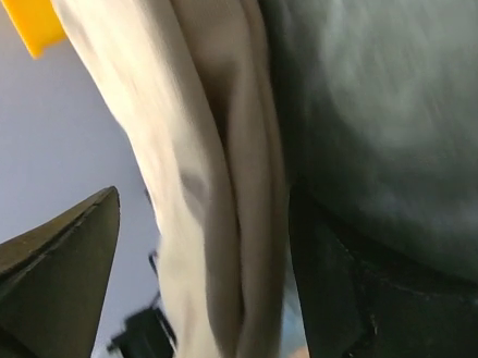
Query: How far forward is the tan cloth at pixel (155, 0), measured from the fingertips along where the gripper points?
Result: About 0.9 centimetres, forward only.
